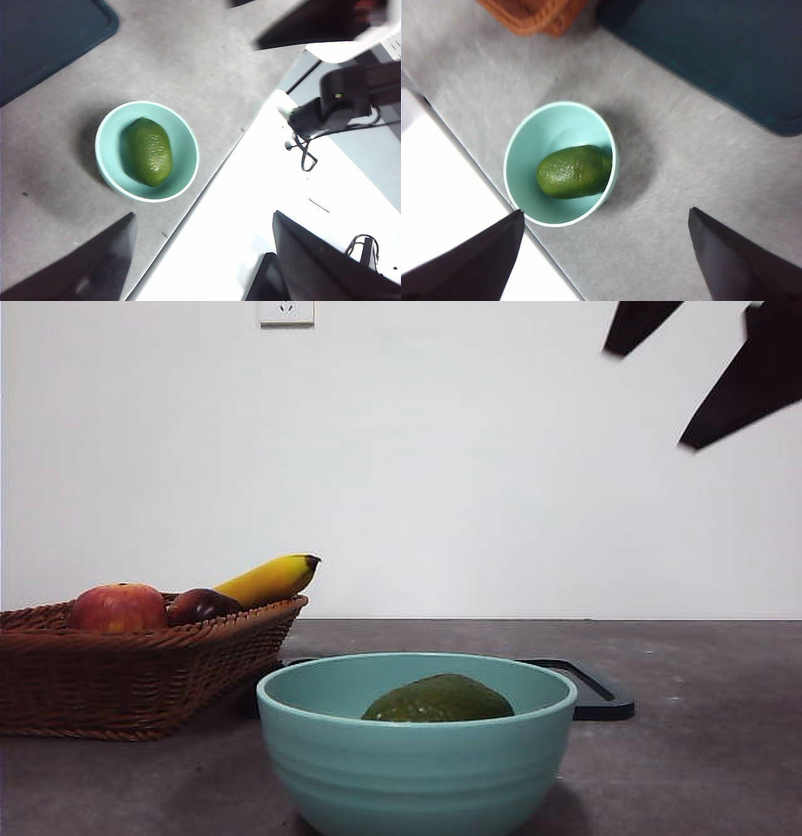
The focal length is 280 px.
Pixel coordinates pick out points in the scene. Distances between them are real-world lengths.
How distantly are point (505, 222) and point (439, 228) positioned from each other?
1.065 ft

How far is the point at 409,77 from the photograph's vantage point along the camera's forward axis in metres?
0.453

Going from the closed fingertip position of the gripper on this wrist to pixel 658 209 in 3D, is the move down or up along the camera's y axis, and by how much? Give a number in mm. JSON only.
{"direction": "down", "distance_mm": 30}

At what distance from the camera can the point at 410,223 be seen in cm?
38.7

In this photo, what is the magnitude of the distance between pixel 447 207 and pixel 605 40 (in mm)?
293

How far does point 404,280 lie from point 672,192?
23.8 centimetres

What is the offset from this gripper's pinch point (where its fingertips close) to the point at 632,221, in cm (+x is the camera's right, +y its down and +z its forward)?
(2.5, 4.3, 16.4)

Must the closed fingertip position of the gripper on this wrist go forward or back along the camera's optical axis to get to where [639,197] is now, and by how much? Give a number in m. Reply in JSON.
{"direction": "forward", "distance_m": 0.166}

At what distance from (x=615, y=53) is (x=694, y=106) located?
0.372ft

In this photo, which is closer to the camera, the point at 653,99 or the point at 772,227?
the point at 772,227

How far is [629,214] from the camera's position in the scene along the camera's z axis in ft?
0.950

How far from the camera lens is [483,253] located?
89 mm

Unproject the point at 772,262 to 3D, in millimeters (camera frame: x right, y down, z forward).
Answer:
(46, 31, 78)

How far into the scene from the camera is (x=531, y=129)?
29.7cm

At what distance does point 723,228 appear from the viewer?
0.101 metres

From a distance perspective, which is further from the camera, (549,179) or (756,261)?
(549,179)

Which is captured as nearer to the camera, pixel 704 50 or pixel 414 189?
pixel 704 50

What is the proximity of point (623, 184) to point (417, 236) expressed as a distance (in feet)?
0.962

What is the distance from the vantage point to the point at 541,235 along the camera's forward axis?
320 millimetres

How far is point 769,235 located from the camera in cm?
24.3

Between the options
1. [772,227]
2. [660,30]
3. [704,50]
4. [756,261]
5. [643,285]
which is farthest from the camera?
[660,30]

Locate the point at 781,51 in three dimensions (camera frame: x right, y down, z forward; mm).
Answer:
(165, -93, 267)

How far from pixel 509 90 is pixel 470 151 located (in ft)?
0.316

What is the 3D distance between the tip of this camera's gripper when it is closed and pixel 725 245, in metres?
0.050

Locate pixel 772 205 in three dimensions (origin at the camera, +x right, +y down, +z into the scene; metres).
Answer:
(0.144, 0.049, 0.247)

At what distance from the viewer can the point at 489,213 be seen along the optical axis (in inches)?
13.65

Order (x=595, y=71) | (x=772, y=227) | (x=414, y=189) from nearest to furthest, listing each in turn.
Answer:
1. (x=772, y=227)
2. (x=595, y=71)
3. (x=414, y=189)
